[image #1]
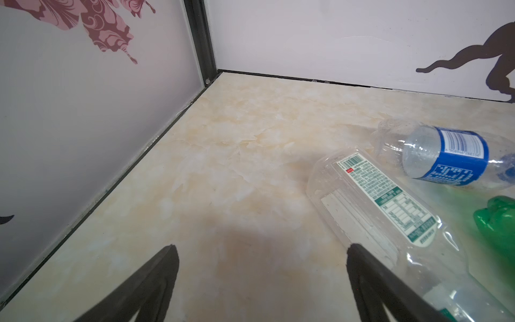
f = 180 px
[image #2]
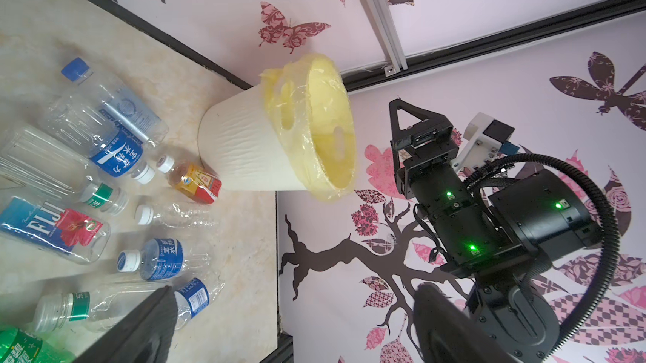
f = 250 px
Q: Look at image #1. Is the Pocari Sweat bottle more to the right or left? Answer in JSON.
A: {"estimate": "right"}
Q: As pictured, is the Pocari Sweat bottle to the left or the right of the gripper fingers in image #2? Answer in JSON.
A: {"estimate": "left"}
